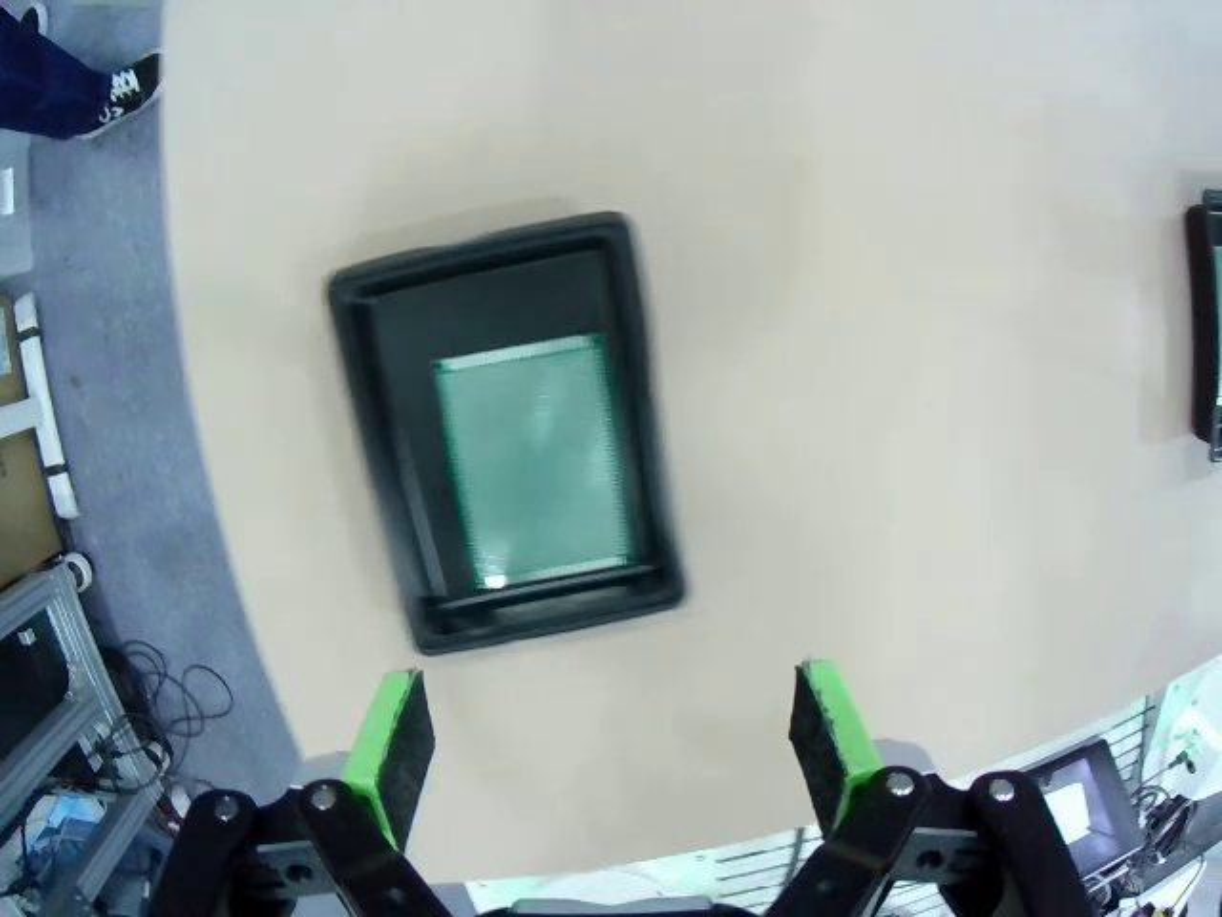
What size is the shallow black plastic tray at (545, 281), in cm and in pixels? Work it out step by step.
Actual size ≈ 18.8 cm
Edges: (475, 240), (550, 630)
Size in pixels = sqrt((550 - 475)^2 + (630 - 240)^2) = 397 px
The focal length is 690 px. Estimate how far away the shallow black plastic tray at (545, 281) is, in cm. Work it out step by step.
Distance from the camera = focal length * actual size / size in pixels = 690 * 18.8 / 397 = 32.7 cm
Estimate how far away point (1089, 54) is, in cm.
30.0
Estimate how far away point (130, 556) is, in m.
1.202
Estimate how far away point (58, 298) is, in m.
1.049
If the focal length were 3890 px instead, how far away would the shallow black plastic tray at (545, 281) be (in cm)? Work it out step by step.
Distance from the camera = focal length * actual size / size in pixels = 3890 * 18.8 / 397 = 184.2 cm
